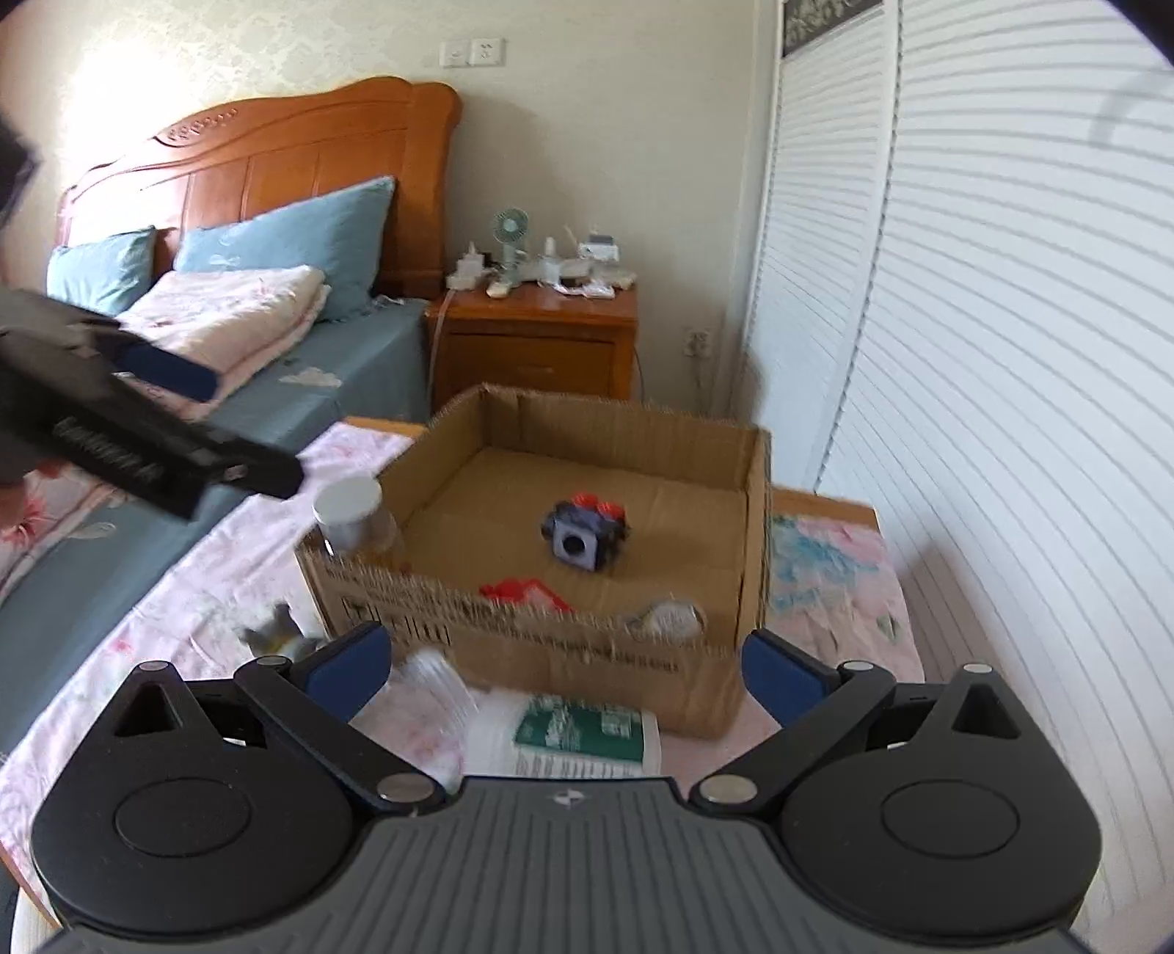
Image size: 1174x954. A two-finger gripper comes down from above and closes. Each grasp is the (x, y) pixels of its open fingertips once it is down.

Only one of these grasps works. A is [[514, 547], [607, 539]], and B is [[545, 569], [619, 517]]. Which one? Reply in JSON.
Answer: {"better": "B", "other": "finger_hits_object"}

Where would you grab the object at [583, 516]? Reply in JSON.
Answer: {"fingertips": [[572, 587], [640, 522]]}

